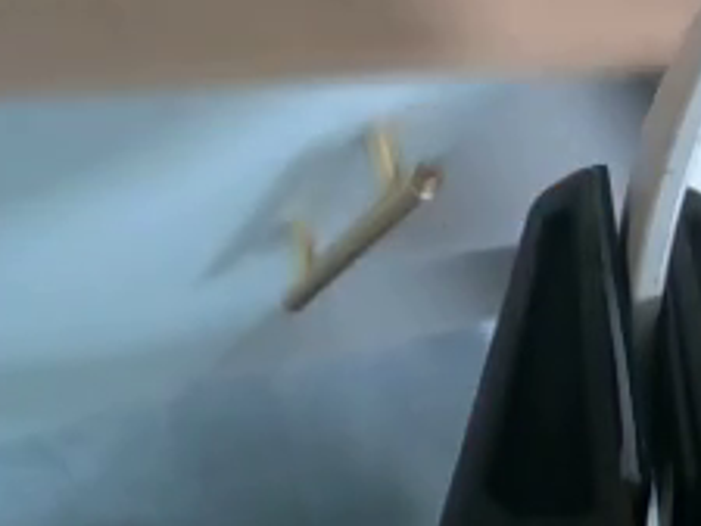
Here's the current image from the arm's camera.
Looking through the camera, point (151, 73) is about 20.6 centimetres away.
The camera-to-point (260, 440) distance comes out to 98.4 centimetres.
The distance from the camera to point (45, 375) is 60.2 centimetres.
